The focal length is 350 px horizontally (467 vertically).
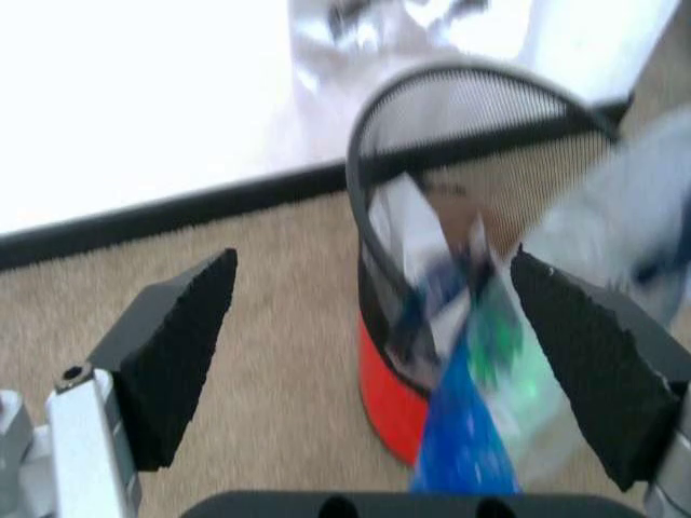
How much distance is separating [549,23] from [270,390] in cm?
54.8

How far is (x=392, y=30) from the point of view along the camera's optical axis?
0.43 meters

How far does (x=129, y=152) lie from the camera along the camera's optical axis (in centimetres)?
44.4

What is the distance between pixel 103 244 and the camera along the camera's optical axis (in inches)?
19.90

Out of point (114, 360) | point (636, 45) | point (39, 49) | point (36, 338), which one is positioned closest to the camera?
point (114, 360)

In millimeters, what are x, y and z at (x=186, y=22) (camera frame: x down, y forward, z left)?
(-195, 379, 171)

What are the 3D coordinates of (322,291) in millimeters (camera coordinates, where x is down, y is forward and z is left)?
(34, 515, 31)

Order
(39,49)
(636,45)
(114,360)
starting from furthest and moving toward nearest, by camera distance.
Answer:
(636,45), (39,49), (114,360)

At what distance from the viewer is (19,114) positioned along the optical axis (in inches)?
15.40

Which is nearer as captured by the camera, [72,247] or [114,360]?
[114,360]

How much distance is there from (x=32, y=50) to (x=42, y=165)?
11.2 cm

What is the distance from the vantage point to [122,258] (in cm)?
52.5

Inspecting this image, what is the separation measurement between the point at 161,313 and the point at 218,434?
387 millimetres

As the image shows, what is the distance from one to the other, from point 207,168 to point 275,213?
0.405ft

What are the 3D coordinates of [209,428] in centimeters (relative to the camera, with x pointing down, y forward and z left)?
(15.4, 42.7, 16.3)

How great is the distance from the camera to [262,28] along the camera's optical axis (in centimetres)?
40.2

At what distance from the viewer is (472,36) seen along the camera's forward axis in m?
0.44

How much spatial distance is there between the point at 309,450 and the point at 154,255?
32.0cm

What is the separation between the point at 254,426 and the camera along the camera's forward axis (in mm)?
427

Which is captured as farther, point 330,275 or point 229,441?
point 330,275

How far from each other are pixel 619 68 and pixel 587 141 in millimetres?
419

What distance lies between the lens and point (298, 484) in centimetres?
39.9

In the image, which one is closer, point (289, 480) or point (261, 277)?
point (289, 480)
